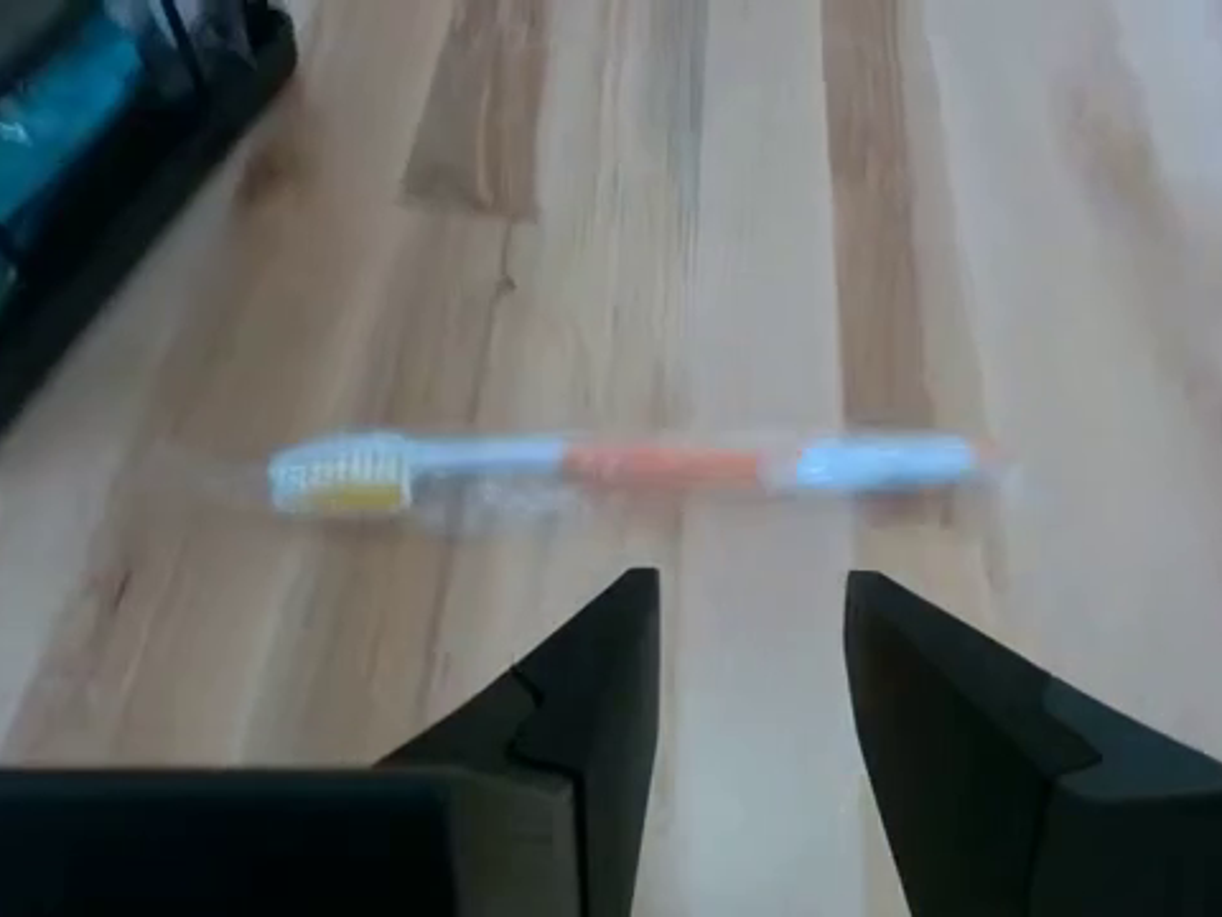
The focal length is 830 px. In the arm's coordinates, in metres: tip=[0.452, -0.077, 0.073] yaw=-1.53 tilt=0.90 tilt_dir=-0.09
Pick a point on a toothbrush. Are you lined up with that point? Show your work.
Toothbrush: pixel (344, 475)
Going straight down, the gripper lands at: (657, 736)
Offset right in the image ≈ -0.075 m
Offset up in the image ≈ 0.054 m
Image right, in the arm's axes = (cos(yaw), sin(yaw)) = (cos(-1.53), sin(-1.53)) = (0.041, -0.999)
Image up, in the arm's axes = (-sin(yaw), cos(yaw)) = (0.999, 0.041)
Move = offset right × image right + offset up × image up = -0.075 × (0.041, -0.999) + 0.054 × (0.999, 0.041) = (0.051, 0.077) m
New position = tip + move = (0.452, -0.077) + (0.051, 0.077) = (0.503, 0.000) m
Length of the move = √(0.051² + 0.077²) = 0.092 m
Lined up (within 0.02 m)? 0.092 ≥ 0.02, so no
